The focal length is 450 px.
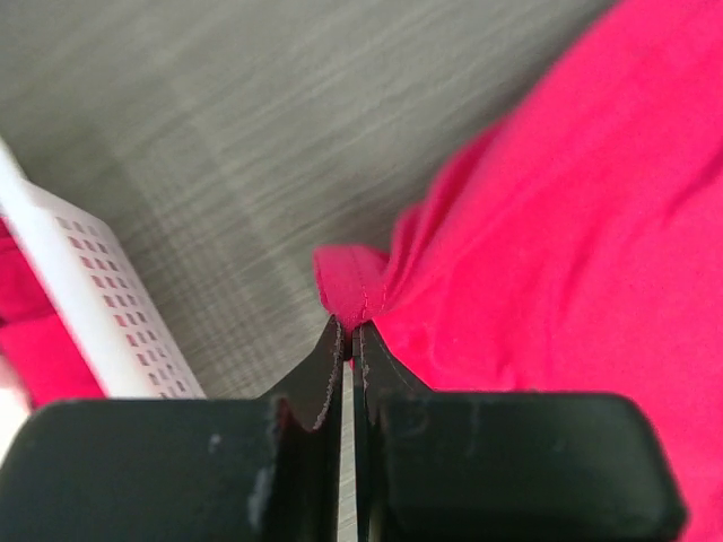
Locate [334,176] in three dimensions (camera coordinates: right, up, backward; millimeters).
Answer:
(-16, 55, -253)

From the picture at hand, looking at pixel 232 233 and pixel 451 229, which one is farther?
pixel 232 233

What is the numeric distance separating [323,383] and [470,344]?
167 millimetres

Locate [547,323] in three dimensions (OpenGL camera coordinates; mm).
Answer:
(100, -27, -239)

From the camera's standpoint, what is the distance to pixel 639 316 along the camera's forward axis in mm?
238

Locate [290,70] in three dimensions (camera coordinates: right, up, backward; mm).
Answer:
(-41, 115, -250)

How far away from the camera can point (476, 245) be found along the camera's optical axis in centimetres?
23.7

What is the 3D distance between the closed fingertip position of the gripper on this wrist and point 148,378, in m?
0.080

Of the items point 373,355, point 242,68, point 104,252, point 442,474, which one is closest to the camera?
point 442,474

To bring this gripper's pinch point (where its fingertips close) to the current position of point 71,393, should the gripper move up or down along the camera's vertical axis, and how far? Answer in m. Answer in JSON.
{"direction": "down", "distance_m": 0.043}

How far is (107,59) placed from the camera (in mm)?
258

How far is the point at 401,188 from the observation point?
250mm

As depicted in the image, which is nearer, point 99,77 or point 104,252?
point 104,252

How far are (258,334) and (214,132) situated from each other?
0.121m

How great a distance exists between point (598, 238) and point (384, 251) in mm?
114

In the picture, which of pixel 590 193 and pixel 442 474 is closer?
pixel 442 474

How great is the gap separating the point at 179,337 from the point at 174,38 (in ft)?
0.573

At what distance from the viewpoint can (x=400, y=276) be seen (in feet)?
0.765

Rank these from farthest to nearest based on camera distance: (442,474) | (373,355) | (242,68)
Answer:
(242,68), (373,355), (442,474)

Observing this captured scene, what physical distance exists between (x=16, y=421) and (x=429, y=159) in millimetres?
252

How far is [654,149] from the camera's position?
23.0cm

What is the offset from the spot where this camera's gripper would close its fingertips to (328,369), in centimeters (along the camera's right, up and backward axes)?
(-0.4, -0.3, 5.1)

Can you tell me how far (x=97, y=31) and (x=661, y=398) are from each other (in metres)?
0.383

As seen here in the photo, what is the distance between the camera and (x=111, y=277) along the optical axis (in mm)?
220

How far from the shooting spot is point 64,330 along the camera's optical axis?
0.218m

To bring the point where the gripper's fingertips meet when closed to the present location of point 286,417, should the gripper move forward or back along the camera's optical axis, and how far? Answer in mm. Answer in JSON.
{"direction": "back", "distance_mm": 110}

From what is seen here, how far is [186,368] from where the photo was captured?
10.26 inches
